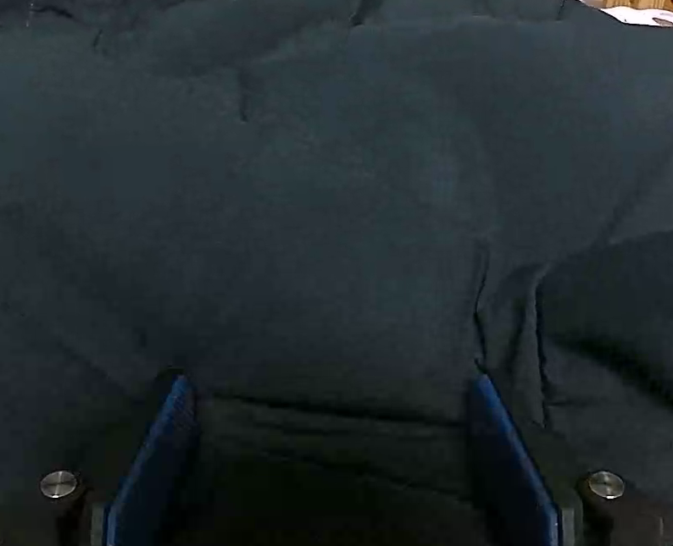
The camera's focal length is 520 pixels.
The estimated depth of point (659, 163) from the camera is 0.124 m.
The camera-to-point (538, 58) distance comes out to 0.136 m.
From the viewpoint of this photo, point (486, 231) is 0.125 m away.
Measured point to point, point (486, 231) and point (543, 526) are 0.075 m apart.
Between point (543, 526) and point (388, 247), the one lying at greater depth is point (388, 247).
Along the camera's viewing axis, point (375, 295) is 0.118 m out.
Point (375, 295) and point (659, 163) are 0.089 m apart.
